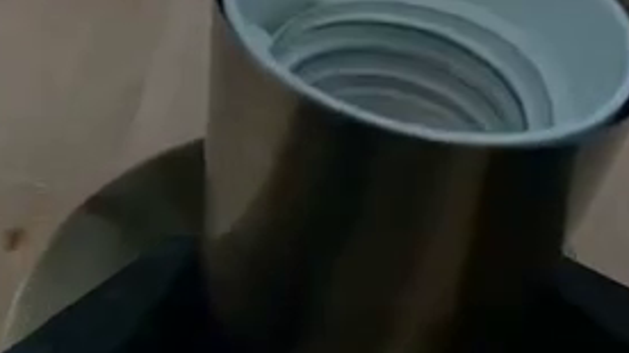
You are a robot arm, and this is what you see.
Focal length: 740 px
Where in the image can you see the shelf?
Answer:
Not in the image
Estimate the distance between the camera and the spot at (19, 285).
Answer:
12.6 cm
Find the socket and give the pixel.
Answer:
(425, 64)
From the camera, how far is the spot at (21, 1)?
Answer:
18.1 cm
